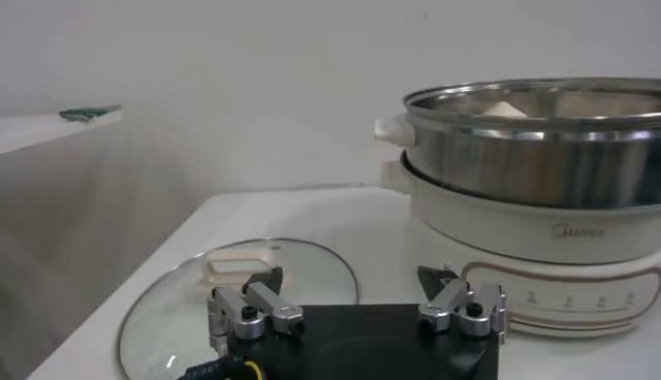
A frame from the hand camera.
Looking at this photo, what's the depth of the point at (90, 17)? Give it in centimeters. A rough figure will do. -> 64 cm.
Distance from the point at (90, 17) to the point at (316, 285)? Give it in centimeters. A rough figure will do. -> 67 cm.
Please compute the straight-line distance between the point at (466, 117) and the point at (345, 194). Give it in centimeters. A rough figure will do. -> 44 cm.
